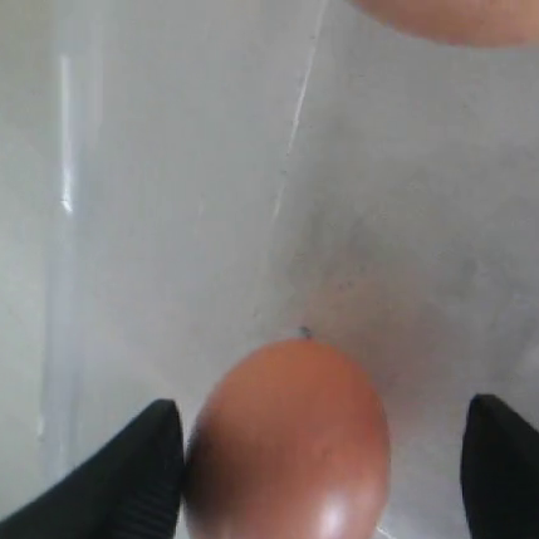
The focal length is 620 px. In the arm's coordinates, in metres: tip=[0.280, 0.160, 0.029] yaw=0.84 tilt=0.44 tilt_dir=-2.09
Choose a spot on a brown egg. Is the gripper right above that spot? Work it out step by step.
Brown egg: pixel (285, 489)
Spot straight below the gripper: (321, 440)
Gap right in the picture ≈ 0.000 m
Gap up in the picture ≈ 0.001 m
Picture right, in the arm's axes = (cos(yaw), sin(yaw)) = (cos(0.84), sin(0.84)) = (0.667, 0.745)
Picture up, in the arm's axes = (-sin(yaw), cos(yaw)) = (-0.745, 0.667)
Move = gap right × picture right + gap up × picture up = 0.000 × (0.667, 0.745) + 0.001 × (-0.745, 0.667) = (-0.001, 0.001) m
Target = tip + move = (0.280, 0.160) + (-0.001, 0.001) = (0.279, 0.161) m
Distance to move = √((-0.001)² + 0.001²) = 0.001 m
Lined up (within 0.02 m)? 0.001 < 0.02, so yes
